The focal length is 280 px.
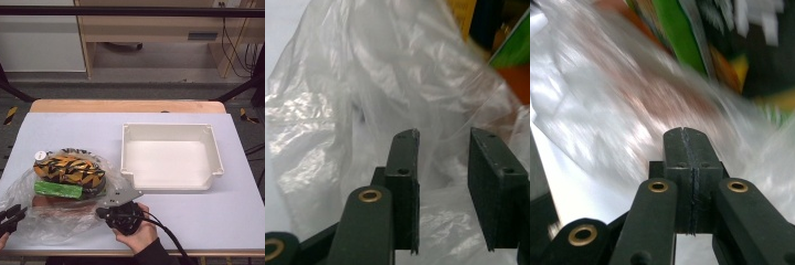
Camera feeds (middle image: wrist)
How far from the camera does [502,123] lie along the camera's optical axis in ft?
0.395

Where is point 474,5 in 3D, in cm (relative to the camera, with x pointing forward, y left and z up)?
(14.2, -4.1, 6.7)

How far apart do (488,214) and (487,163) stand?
0.052ft

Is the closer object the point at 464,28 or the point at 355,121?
the point at 464,28

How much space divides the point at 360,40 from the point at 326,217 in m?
0.111

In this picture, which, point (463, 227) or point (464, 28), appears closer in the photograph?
point (463, 227)

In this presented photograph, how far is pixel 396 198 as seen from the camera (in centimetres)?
7.7

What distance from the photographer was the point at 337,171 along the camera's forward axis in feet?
0.487

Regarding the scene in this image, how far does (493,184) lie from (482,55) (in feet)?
0.373

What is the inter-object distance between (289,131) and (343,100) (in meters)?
0.037

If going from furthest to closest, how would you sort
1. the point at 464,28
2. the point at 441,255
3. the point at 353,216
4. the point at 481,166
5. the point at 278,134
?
the point at 278,134, the point at 464,28, the point at 441,255, the point at 481,166, the point at 353,216

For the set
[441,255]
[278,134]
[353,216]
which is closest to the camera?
[353,216]

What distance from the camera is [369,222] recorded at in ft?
0.204

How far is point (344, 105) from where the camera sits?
176mm

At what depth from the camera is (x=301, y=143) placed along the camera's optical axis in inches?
6.58

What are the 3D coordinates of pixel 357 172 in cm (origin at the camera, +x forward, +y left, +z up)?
(15.3, 2.2, -2.2)

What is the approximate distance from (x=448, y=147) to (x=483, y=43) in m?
0.073

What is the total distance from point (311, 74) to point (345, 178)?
0.278 ft

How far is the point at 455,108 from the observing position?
0.133 metres

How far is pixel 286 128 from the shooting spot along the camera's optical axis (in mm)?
175

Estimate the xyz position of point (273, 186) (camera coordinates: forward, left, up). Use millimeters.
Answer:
(149, 65, -29)

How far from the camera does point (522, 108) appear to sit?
115 mm

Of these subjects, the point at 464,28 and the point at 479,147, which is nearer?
the point at 479,147
